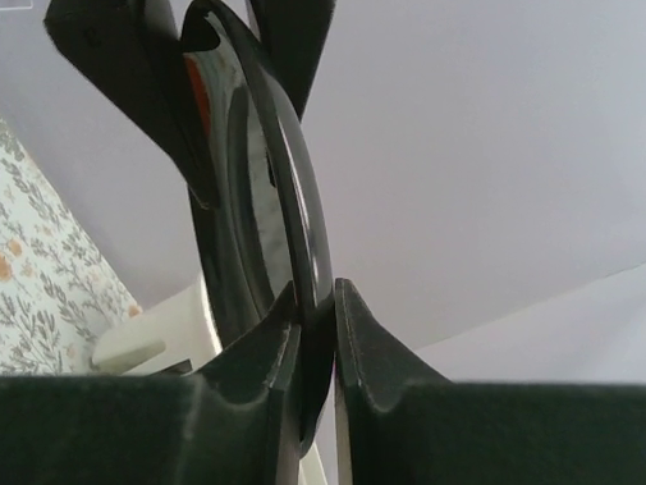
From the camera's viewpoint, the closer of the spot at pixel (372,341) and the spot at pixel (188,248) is the spot at pixel (372,341).
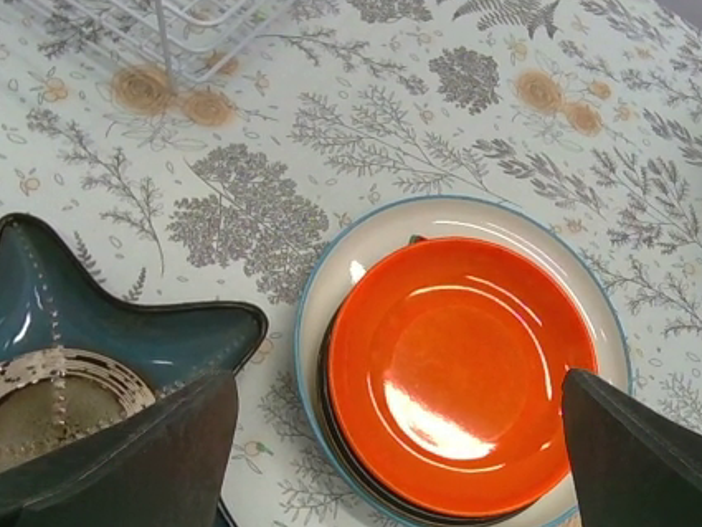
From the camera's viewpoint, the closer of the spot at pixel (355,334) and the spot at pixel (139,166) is the spot at pixel (355,334).
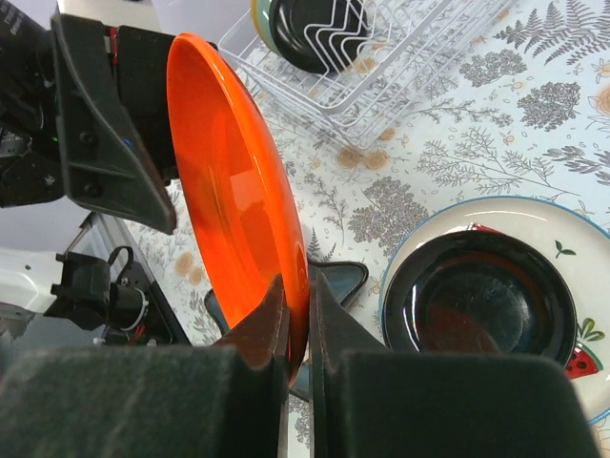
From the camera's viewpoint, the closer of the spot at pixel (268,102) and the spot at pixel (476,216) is the spot at pixel (476,216).
